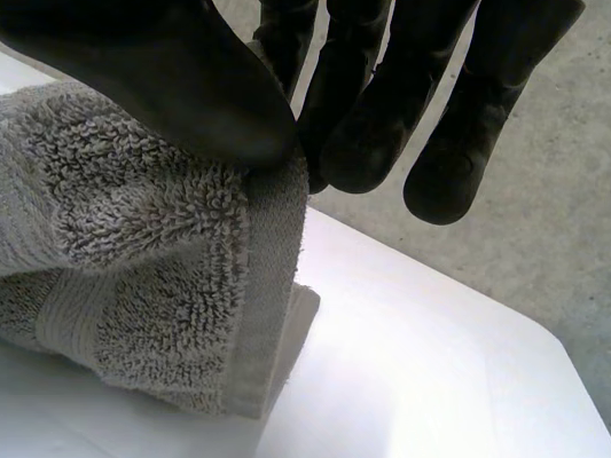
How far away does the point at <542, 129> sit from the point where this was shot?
Approximately 609 millimetres.
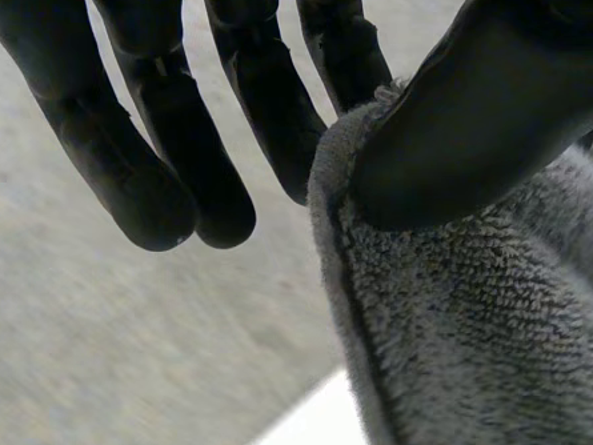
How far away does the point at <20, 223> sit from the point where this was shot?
Approximately 680 millimetres.
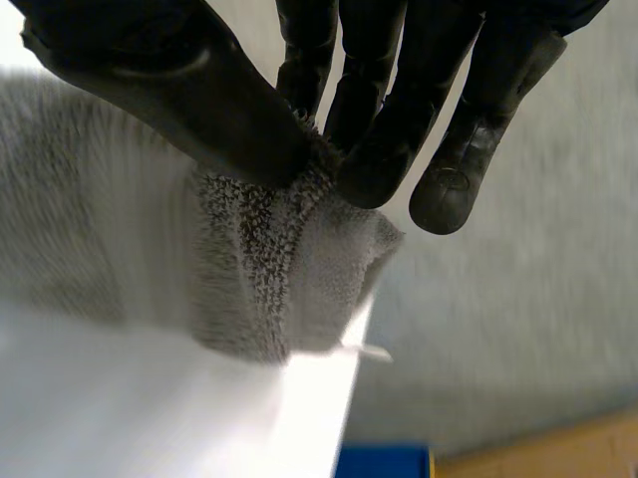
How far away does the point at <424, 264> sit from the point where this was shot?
Approximately 732 millimetres.
